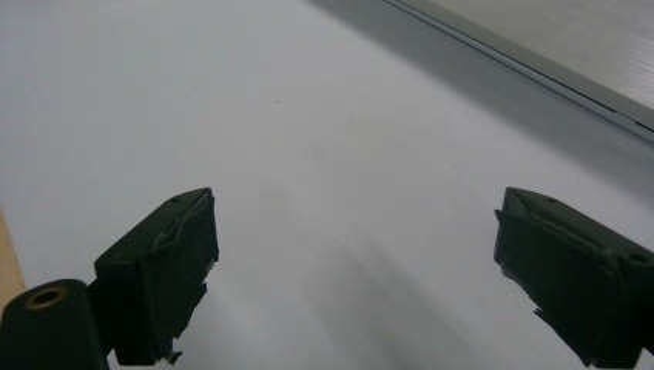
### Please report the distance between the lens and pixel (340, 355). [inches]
4.9

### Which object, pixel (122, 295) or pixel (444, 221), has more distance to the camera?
pixel (444, 221)

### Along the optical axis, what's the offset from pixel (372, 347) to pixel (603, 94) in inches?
2.0

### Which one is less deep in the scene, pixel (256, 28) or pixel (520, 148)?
pixel (520, 148)

